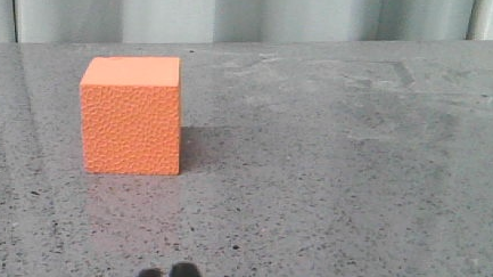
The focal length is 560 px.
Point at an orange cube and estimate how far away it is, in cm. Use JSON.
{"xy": [130, 94], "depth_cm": 33.1}
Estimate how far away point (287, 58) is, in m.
0.59
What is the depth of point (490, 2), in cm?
63.5
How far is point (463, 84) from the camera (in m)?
0.51
